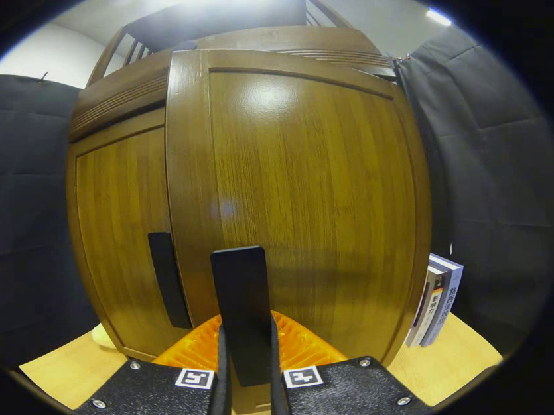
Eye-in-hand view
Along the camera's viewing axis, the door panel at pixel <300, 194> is 17.7cm out.
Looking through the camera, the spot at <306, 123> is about 17.6cm away.
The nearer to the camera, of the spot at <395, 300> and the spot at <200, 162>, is the spot at <200, 162>.
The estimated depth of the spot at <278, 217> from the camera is 17.1cm.
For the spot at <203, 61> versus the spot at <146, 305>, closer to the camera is the spot at <203, 61>.
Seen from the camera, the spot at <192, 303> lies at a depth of 14.1cm.
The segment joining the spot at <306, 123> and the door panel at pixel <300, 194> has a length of 7.3cm.
